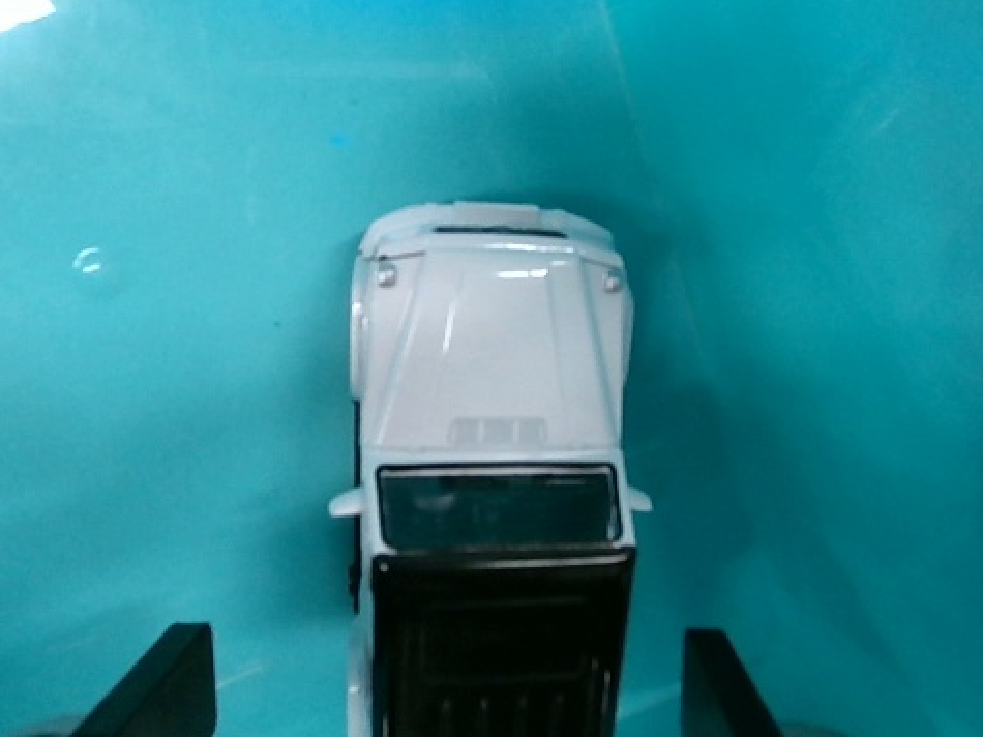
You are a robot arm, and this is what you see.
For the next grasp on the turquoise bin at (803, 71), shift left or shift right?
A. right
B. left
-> A
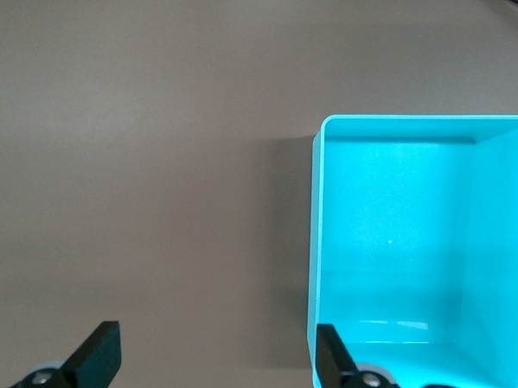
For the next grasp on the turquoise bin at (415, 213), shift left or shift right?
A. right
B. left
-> A
